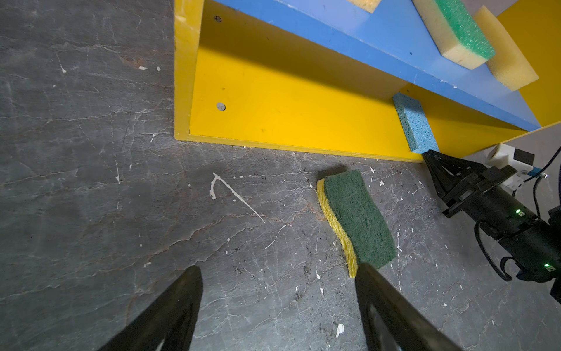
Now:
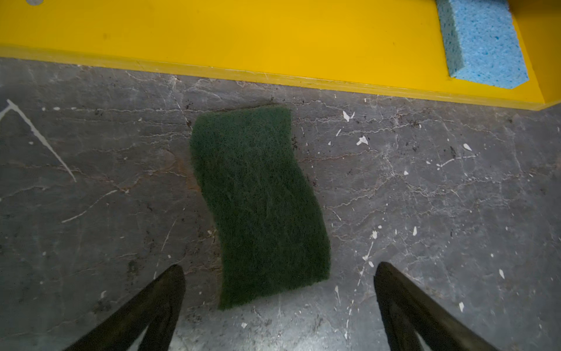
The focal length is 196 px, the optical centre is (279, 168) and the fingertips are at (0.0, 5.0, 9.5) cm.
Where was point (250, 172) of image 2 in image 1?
[356, 206]
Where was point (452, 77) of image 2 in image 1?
[412, 152]
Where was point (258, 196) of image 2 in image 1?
[362, 218]
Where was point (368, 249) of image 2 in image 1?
[398, 242]
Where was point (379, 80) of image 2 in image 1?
[384, 153]
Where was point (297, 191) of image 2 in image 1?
[376, 214]
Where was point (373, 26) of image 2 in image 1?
[375, 123]
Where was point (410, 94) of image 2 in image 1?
[395, 158]
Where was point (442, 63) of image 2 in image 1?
[406, 143]
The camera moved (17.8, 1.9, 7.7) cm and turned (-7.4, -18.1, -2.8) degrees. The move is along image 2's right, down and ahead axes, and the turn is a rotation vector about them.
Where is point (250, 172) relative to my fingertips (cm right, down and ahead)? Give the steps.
Match in image 1: (356, 206)
Lens distortion: small
Corrected for the turn = (356, 206) rotated by (7.4, 18.1, 2.8) degrees = (436, 191)
Disparity in x = 436 − 250 = 186 px
Pixels from centre = 436 − 279 = 157 px
Depth = (focal length × move right − pixels from centre × move ahead) ÷ disparity = (196 × 17.8 − 157 × 7.7) ÷ 186 = (3488.8 − 1208.9) ÷ 186 = 2279.9 ÷ 186 = 12.3 cm
Right of the camera = (x − centre x) × depth ÷ focal length = (250 − 279) × 12.3 ÷ 196 = -1.8 cm
Down from the camera = (y − centre y) × depth ÷ focal length = (172 − 168) × 12.3 ÷ 196 = 0.3 cm
Offset = (right, down, depth) − fingertips = (-1.8, 0.3, 12.3) − (0.0, 5.0, 9.5) = (-1.8, -4.7, 2.8) cm
Between the fingers? no
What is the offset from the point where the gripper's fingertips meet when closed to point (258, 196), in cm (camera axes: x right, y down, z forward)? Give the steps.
Match in image 1: (362, 218)
Lens distortion: small
Corrected for the turn = (362, 218) rotated by (7.4, 18.1, 2.8) degrees = (443, 206)
Disparity in x = 443 − 258 = 185 px
Pixels from centre = 443 − 279 = 164 px
Depth = (focal length × move right − pixels from centre × move ahead) ÷ disparity = (196 × 17.8 − 164 × 7.7) ÷ 185 = (3488.8 − 1262.8) ÷ 185 = 2226 ÷ 185 = 12.0 cm
Right of the camera = (x − centre x) × depth ÷ focal length = (258 − 279) × 12.0 ÷ 196 = -1.3 cm
Down from the camera = (y − centre y) × depth ÷ focal length = (196 − 168) × 12.0 ÷ 196 = 1.7 cm
Offset = (right, down, depth) − fingertips = (-1.3, 1.7, 12.0) − (0.0, 5.0, 9.5) = (-1.3, -3.3, 2.5) cm
Between the fingers? no
